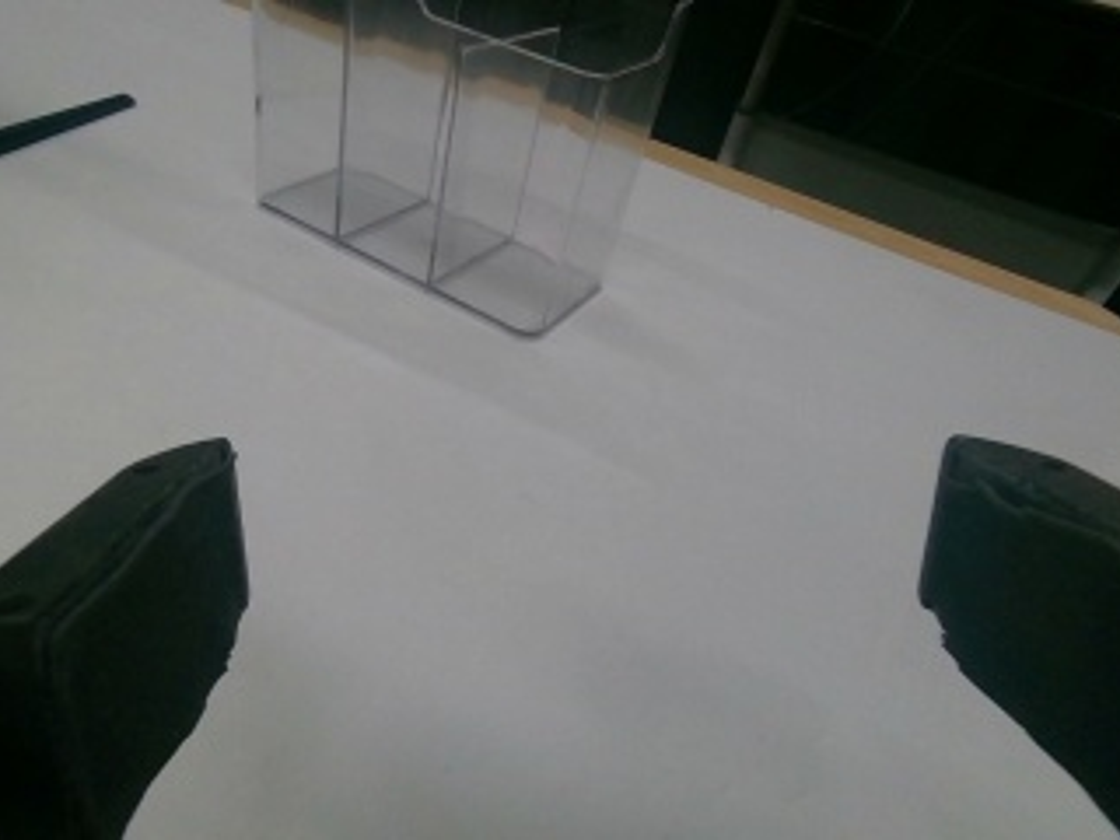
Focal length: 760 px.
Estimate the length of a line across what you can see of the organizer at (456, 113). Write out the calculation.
Real size ≈ 13.6 cm
Opposite edges: (260, 168), (635, 168)
Apparent size = 635 - 260 = 375 px
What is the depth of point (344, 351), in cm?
23.2
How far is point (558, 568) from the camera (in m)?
0.184
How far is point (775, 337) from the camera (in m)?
0.291
